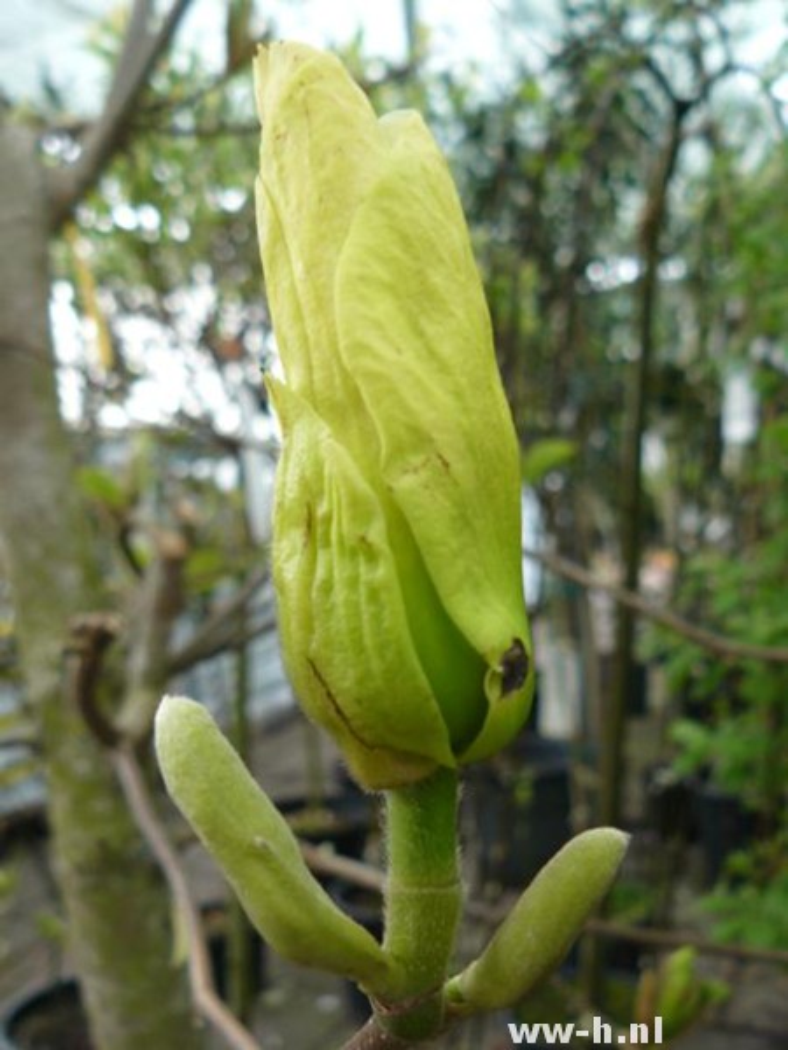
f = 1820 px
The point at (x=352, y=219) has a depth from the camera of one hundred eighty-two millimetres.
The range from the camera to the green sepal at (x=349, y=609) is one hundred eighty millimetres.
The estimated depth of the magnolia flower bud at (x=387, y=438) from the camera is one hundred eighty millimetres.
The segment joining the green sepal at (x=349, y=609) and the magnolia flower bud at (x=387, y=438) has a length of seventeen millimetres.
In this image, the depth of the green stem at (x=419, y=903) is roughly one hundred eighty-eight millimetres.
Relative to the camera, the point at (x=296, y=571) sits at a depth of one hundred eighty-four millimetres.
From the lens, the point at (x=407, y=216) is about one hundred eighty-two millimetres away.
